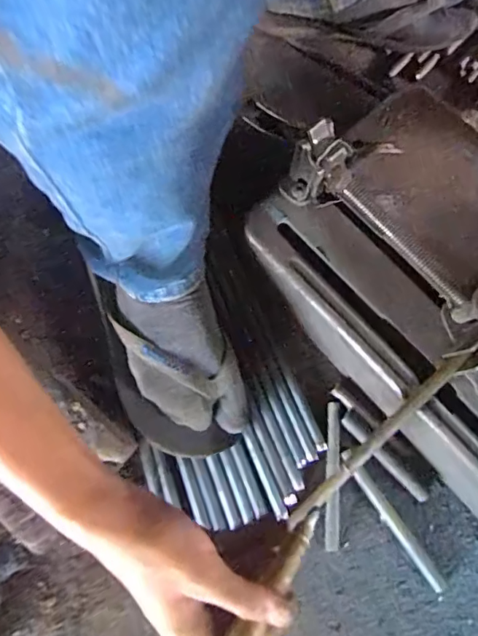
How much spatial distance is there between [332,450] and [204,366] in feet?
0.510

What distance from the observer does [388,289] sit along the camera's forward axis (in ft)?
1.586

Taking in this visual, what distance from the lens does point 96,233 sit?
0.850ft

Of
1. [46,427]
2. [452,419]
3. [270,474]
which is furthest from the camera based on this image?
[270,474]

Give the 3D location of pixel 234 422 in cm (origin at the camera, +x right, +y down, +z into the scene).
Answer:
(-0.4, 9.8, 47.6)

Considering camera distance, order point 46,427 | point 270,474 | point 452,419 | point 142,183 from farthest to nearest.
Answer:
point 270,474
point 452,419
point 46,427
point 142,183

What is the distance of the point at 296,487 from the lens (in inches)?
19.38

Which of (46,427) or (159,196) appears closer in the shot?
(159,196)

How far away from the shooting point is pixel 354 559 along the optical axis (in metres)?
0.483

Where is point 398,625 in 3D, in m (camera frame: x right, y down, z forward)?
(0.149, 0.287, 0.473)

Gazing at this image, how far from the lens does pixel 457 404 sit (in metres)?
0.452

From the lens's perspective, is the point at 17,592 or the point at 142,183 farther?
the point at 17,592

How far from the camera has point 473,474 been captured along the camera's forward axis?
449 millimetres

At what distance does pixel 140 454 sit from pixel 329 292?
0.241 meters

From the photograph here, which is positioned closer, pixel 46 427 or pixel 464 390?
pixel 46 427

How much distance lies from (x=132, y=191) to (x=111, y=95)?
2.76 inches

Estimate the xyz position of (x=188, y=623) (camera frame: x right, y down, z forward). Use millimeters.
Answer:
(-30, 181, 302)

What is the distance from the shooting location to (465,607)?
1.553ft

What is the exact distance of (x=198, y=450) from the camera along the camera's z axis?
49.0 cm

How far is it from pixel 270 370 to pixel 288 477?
10.5 cm

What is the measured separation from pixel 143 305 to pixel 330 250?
0.606 feet

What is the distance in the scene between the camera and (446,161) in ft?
1.687

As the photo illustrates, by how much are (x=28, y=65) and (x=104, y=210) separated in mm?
99
